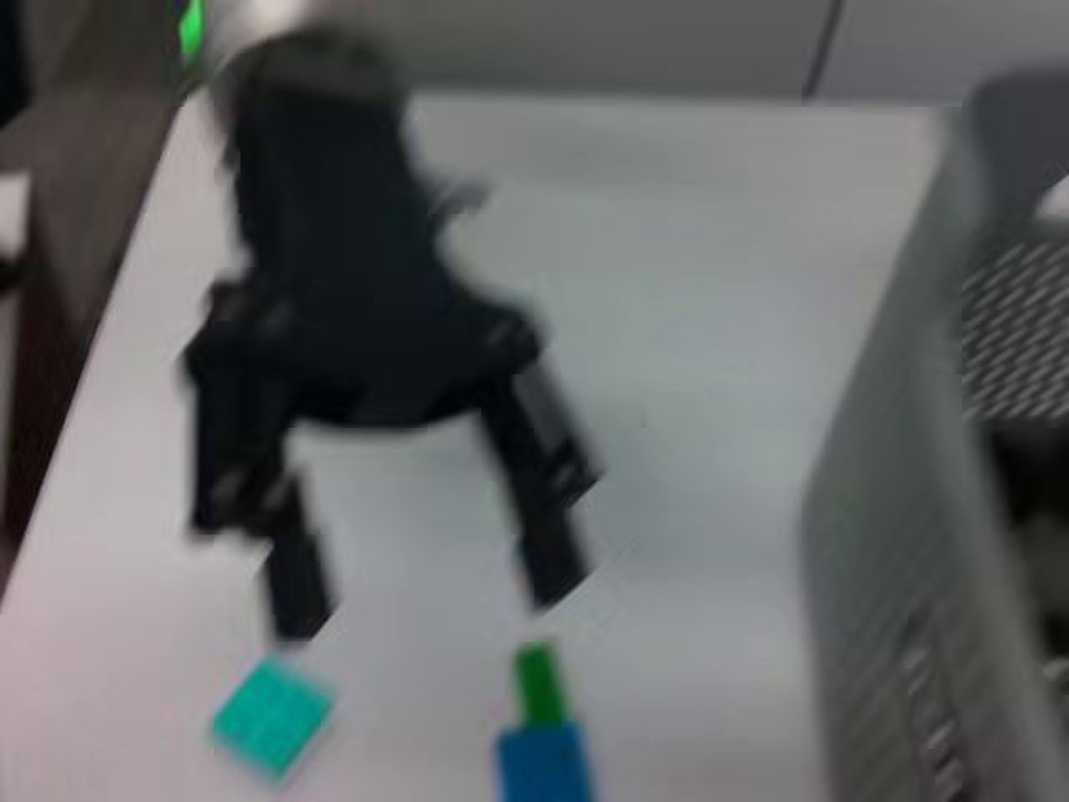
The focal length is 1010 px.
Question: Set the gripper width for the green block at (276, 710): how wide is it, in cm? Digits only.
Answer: 3.1

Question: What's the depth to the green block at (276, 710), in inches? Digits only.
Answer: 14.0

